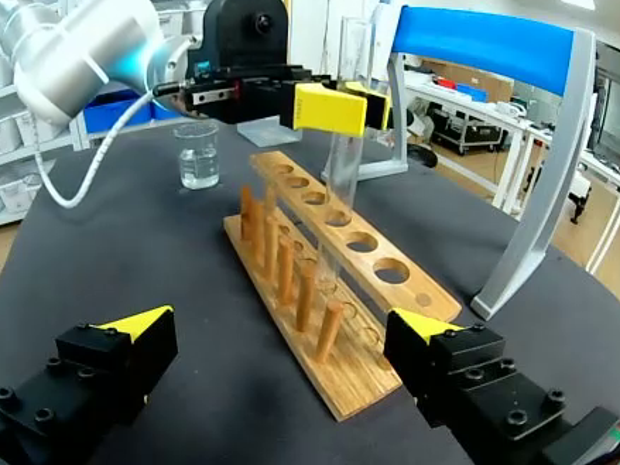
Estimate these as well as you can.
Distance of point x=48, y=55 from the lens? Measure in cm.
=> 19
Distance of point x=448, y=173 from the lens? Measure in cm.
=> 253
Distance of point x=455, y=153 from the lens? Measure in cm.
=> 299
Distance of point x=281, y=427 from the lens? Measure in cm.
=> 16
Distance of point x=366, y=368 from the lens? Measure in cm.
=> 19
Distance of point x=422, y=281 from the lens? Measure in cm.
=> 16
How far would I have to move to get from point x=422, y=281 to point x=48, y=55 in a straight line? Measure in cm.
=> 42
